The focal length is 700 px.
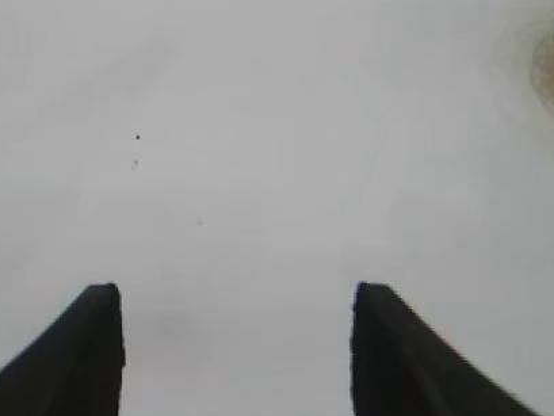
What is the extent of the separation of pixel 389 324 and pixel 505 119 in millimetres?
364

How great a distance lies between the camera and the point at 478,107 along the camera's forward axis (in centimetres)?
44.5

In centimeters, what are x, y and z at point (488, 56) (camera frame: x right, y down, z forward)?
(13.9, -10.1, 46.9)

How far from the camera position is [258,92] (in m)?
0.451

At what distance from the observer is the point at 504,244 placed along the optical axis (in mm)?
392

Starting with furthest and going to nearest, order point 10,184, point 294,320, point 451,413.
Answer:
point 10,184 → point 294,320 → point 451,413

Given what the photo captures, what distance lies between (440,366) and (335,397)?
0.857 feet

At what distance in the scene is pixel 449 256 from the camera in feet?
1.271

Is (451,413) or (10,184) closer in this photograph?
(451,413)

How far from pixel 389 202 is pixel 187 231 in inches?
4.59

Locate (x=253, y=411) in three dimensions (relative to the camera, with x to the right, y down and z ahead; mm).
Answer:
(-11, 97, 342)

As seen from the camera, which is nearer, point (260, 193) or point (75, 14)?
point (260, 193)

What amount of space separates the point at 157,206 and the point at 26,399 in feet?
1.063

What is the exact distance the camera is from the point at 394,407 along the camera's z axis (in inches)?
3.92

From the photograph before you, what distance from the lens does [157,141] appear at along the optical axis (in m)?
0.429

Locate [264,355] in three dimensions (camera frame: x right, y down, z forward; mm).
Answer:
(-6, 74, 357)

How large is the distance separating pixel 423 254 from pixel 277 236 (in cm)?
8.0

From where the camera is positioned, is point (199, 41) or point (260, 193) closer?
point (260, 193)

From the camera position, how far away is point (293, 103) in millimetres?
446

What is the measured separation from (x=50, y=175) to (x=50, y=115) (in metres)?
0.048

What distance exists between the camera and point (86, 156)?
1.387ft

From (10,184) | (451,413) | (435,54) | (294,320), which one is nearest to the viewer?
(451,413)

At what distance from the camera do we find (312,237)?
15.48 inches
